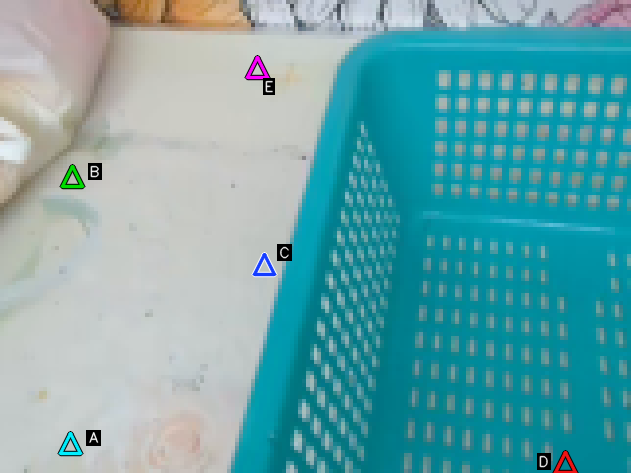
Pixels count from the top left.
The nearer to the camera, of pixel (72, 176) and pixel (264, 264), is pixel (264, 264).
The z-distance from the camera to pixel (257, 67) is 485 mm.
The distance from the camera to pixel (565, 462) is 295 mm.
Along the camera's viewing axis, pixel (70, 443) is 334 mm out.
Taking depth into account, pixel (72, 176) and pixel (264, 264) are 170 mm apart.
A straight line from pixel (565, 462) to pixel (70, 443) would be 250 mm long.
